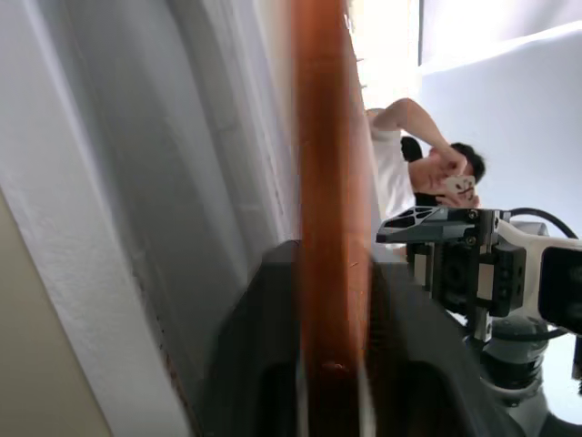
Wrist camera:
[request] Find out if point [367, 322] is farther than 20 centimeters from the camera
[reply] Nope
[request] Find the real distance, not the image one, between point [482, 344] and point [365, 252]. (in cm) A rough figure will do. Answer in a sentence.
[reply] As the crow flies, point [482, 344] to point [365, 252] is 18 centimeters.
[request] i need the depth for point [341, 381]
(in cm) A rough figure will do. Answer in a sentence.
[reply] From the viewpoint of this photo, point [341, 381] is 6 centimeters away.
[request] camera to point [365, 252] distance pls
(in cm) A rough figure will do. Answer in a sentence.
[reply] The camera sees point [365, 252] at a depth of 7 centimeters.
